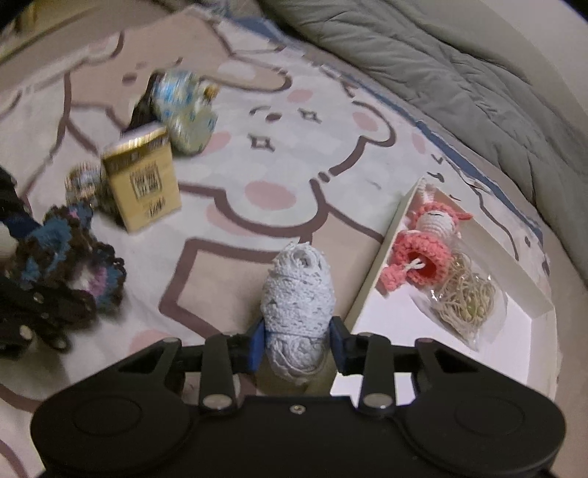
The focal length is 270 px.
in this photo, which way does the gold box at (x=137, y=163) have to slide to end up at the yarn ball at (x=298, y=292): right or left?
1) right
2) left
1
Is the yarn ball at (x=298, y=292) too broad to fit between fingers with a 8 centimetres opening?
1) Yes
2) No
2
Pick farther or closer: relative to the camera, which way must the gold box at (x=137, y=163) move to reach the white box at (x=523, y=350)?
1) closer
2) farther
2
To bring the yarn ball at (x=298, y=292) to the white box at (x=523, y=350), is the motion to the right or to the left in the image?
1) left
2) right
2
